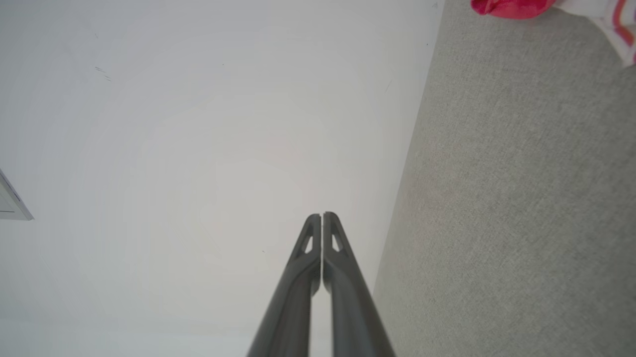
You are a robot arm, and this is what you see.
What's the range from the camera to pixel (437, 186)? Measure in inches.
11.2
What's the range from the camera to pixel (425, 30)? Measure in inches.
18.9
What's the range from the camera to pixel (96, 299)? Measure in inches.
32.0
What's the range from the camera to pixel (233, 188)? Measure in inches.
26.0
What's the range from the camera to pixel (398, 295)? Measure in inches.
15.8
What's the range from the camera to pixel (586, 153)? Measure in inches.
4.8
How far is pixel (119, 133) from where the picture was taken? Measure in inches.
23.0
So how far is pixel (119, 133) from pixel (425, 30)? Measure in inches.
28.7
